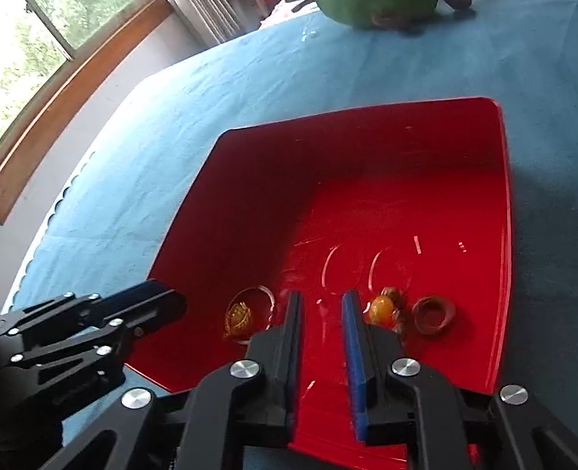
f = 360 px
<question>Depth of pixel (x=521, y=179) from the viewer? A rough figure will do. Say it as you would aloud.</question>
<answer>Two hundred twenty-four millimetres</answer>
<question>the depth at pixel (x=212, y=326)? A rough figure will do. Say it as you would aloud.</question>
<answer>Two hundred ninety-six millimetres</answer>
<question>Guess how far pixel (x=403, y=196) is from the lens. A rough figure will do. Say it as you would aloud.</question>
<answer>Two hundred seventy-three millimetres</answer>
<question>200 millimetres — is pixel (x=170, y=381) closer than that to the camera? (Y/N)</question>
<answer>N</answer>
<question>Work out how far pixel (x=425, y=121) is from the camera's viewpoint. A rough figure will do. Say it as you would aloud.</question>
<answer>Two hundred thirty-three millimetres</answer>
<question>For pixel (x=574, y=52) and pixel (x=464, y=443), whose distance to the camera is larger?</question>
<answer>Pixel (x=574, y=52)</answer>
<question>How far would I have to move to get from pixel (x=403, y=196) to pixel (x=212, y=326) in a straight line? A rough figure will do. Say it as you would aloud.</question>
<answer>One hundred ninety-five millimetres</answer>
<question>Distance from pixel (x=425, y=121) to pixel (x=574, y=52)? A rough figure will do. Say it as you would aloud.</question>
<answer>Two hundred thirty millimetres</answer>
